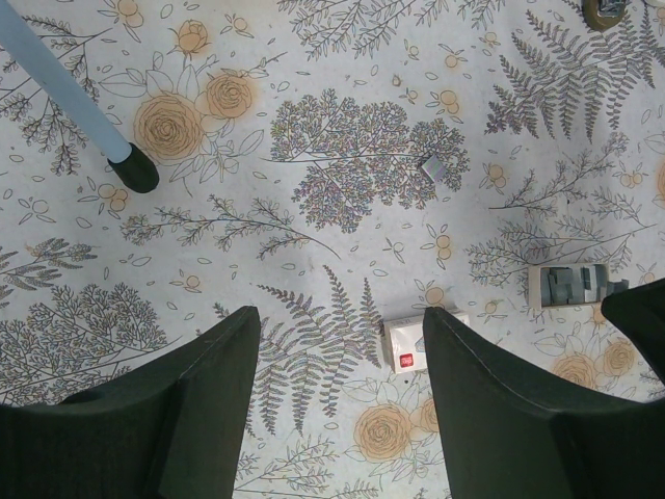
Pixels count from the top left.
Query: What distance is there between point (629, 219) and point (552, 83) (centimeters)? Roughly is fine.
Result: 12 centimeters.
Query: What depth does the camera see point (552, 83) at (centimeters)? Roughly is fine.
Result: 31 centimeters.
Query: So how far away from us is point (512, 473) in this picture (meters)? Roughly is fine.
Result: 0.07 meters.
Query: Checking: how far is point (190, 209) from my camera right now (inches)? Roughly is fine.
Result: 11 inches.
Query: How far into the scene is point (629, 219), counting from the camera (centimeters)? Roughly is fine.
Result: 32 centimeters.
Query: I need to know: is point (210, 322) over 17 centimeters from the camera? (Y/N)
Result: Y.
